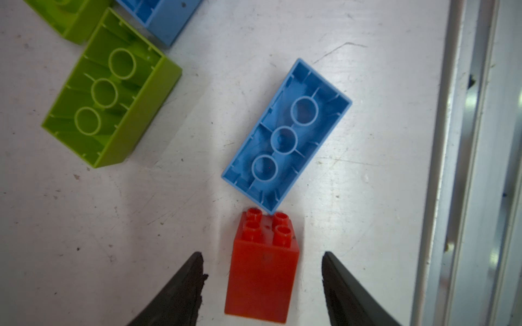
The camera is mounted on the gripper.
Would it be a mistake to describe the red brick @ (262,279) as being to the left of the upturned green brick @ (111,90) in this photo?
[A] no
[B] yes
Answer: [B] yes
Suppose the planner mirrors the frame horizontally. Which side, left or right, holds the upturned green brick @ (111,90)?
[A] left
[B] right
Answer: [B] right
